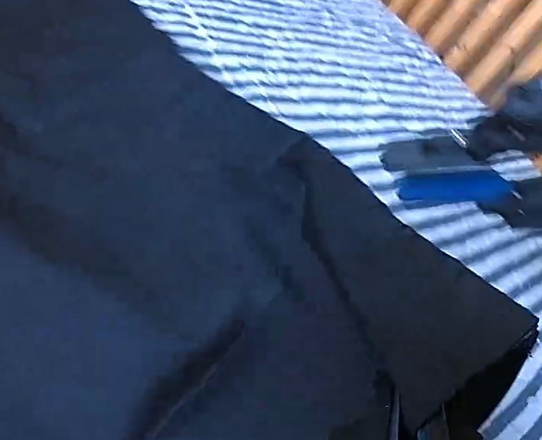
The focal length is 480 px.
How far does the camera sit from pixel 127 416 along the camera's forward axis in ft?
0.669

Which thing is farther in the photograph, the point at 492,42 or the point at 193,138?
the point at 492,42

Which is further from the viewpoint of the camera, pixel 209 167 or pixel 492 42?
pixel 492 42

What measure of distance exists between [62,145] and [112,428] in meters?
0.183

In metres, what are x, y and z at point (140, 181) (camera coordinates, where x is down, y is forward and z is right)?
(-0.026, 0.304, -0.087)

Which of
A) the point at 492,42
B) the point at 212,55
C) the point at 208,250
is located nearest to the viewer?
the point at 208,250

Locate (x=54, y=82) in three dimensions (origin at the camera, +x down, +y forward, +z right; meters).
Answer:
(-0.104, 0.328, -0.172)

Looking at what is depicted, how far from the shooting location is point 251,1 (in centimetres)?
57.2

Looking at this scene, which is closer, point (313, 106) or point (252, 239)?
point (252, 239)

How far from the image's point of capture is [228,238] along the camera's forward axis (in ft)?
0.987

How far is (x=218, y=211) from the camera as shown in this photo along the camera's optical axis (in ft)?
1.024

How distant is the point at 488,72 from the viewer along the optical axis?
69.5cm

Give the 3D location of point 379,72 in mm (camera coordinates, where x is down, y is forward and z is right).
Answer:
(-188, 568, 129)

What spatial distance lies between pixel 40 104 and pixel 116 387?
8.19 inches

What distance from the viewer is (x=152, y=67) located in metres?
0.396

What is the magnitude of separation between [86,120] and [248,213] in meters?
0.138

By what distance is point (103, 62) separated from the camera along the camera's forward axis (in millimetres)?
371

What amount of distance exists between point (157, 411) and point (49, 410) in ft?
0.178

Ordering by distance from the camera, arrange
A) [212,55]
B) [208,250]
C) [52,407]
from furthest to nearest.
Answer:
1. [212,55]
2. [208,250]
3. [52,407]

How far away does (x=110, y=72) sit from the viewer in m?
0.368

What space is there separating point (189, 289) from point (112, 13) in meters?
0.321

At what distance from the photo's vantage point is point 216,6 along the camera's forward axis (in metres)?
0.532

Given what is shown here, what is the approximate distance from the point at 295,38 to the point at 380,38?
16.4 cm
